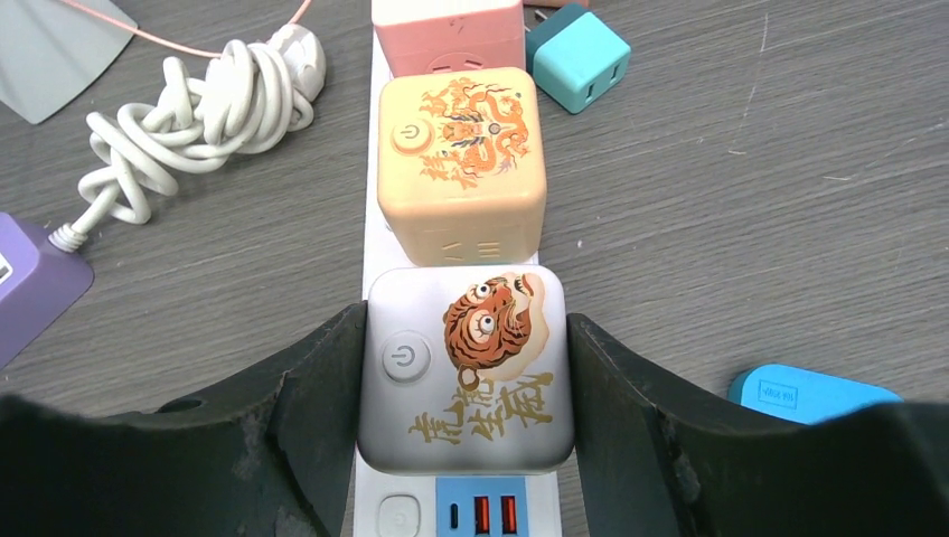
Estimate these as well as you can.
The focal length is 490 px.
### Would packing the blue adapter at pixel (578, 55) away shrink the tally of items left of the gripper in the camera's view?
No

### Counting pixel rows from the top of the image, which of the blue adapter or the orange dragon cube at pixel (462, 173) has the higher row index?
The orange dragon cube

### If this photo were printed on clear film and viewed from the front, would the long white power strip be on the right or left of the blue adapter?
Left

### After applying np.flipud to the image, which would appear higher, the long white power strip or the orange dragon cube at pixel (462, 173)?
The long white power strip

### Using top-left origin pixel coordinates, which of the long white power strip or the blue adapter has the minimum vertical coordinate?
The blue adapter

